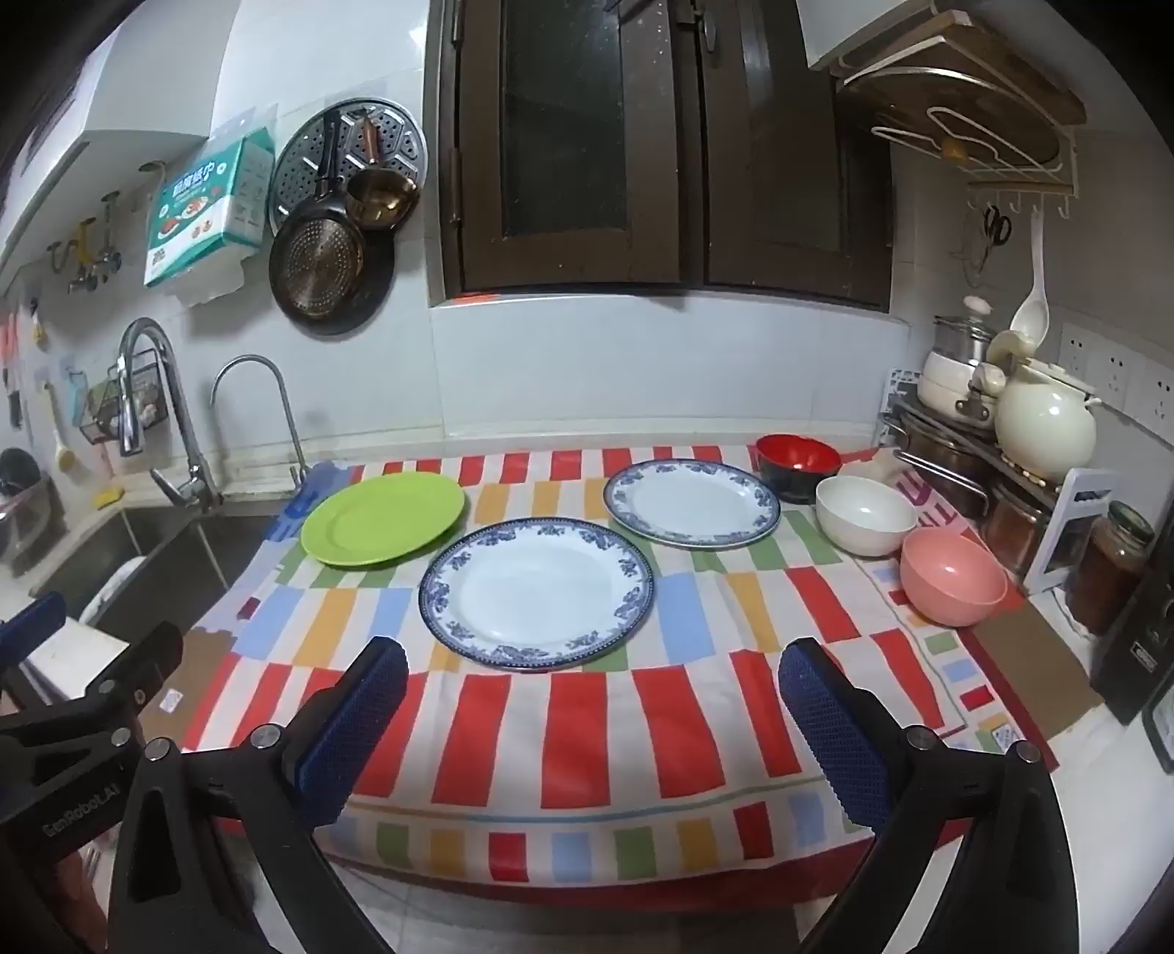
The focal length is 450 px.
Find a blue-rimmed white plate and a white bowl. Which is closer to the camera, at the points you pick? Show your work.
Blue-rimmed white plate: at (536, 591), depth ≈ 42.3 cm
White bowl: at (862, 508), depth ≈ 48.9 cm
Compare the depths: 42.3 < 48.9
Closer to the camera: blue-rimmed white plate
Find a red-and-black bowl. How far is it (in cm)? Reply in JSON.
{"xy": [797, 472], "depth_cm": 50.5}
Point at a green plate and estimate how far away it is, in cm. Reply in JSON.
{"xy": [385, 518], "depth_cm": 53.7}
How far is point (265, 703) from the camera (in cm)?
28.2
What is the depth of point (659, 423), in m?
0.679
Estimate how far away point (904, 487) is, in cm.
58.2
